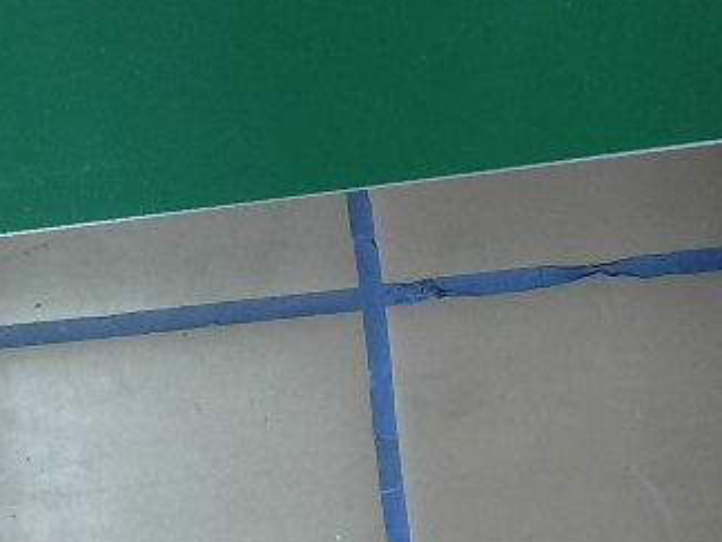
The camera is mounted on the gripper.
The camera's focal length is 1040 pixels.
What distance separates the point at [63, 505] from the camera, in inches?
around 18.1 inches
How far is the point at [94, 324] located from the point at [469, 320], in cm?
around 16.3 centimeters
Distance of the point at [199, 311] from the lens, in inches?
around 17.6 inches
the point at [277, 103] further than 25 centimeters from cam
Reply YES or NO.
YES
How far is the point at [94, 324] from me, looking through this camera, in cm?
around 45.1 centimeters
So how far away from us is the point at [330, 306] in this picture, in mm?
around 445 millimeters
